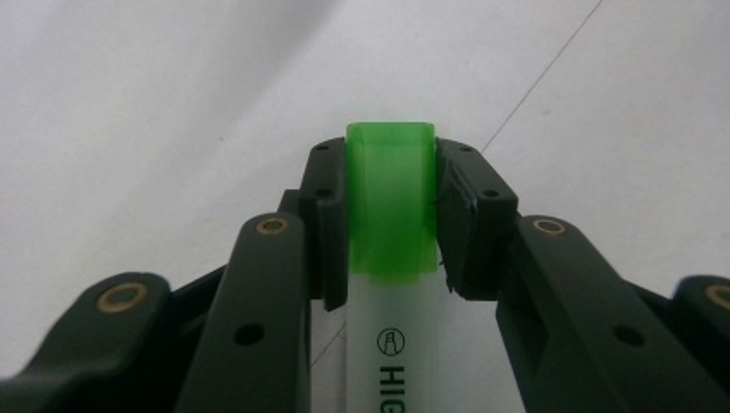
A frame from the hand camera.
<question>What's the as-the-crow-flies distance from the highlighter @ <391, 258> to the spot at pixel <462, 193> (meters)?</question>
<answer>0.022 m.</answer>
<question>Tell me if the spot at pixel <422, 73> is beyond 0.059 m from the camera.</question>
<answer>Yes.</answer>
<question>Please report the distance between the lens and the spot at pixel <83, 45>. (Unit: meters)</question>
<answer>0.117 m.</answer>
